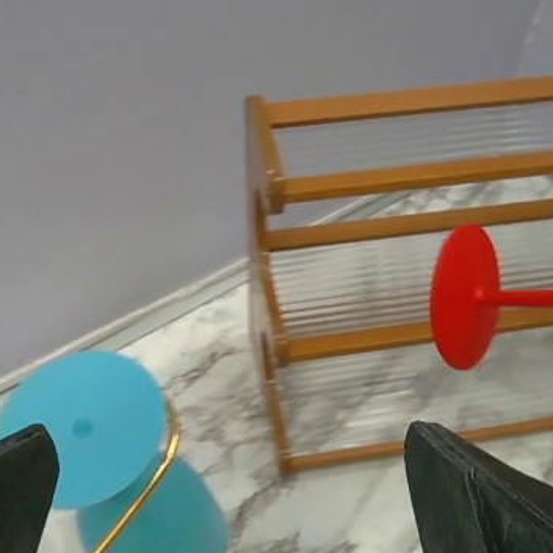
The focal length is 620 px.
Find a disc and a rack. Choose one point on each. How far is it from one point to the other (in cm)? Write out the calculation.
Disc: pixel (464, 321), depth ≈ 30.0 cm
Rack: pixel (533, 160), depth ≈ 43.2 cm
Difference in the image plane ≈ 15.4 cm
Depth difference = 43.2 − 30.0 = 13.2 cm
Distance = √(difference in the image plane² + depth difference²) = √(15.4² + 13.2²) = 20.3 cm
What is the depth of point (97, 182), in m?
0.580
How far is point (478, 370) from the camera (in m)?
0.681
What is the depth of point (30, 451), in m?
0.130
